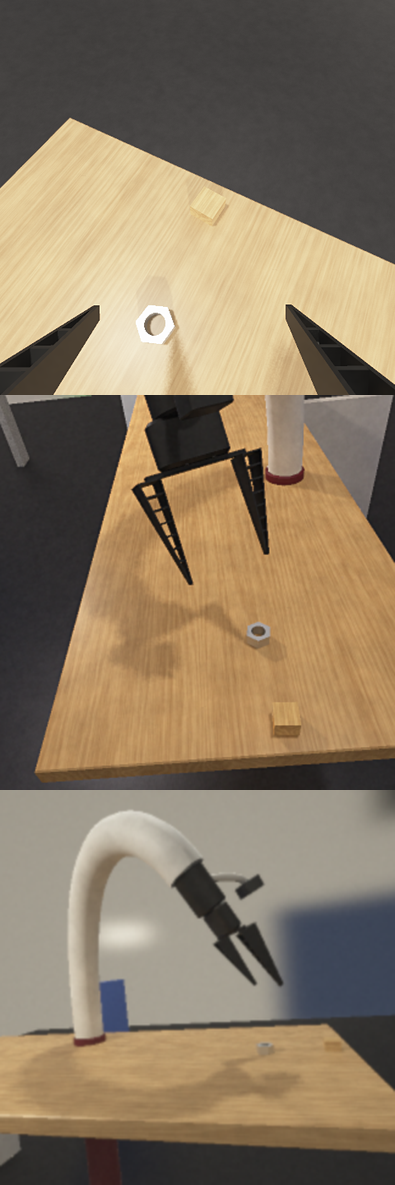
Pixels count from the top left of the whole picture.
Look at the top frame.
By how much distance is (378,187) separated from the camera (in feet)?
4.27

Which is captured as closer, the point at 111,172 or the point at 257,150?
the point at 111,172

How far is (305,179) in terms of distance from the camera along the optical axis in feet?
4.34

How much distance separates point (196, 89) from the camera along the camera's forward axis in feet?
5.24

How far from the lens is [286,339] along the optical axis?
0.943 ft

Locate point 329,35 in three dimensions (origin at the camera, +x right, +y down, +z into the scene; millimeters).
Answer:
(830, -1016, 1812)

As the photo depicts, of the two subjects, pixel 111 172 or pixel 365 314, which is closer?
pixel 365 314

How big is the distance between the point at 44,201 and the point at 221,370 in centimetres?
27.4

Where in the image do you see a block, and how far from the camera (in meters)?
(207, 205), 0.333 meters

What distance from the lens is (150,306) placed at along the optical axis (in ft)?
0.94

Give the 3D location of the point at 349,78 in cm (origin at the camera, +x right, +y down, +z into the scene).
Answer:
(86.2, -67.5, 163.2)

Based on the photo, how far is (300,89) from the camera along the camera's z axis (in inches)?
62.63

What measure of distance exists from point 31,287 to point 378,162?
58.85 inches

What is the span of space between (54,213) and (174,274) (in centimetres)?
16.1

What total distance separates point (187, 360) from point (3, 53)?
207.1 centimetres

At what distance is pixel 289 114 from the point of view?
59.36 inches

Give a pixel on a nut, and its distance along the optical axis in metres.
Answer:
(145,321), 0.285 metres

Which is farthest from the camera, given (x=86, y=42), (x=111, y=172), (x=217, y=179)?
(x=86, y=42)

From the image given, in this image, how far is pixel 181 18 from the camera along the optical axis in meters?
1.90
